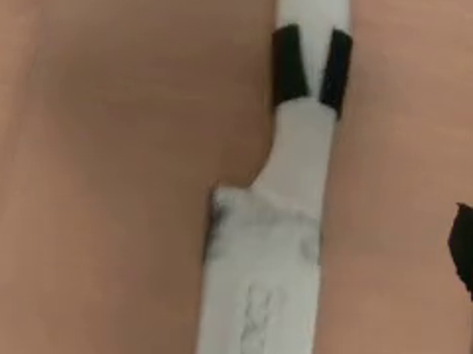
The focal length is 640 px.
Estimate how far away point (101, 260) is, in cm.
26.4
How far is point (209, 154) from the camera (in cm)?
27.3
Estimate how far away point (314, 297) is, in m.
0.247
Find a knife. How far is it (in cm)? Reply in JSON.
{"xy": [267, 351], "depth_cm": 24.5}
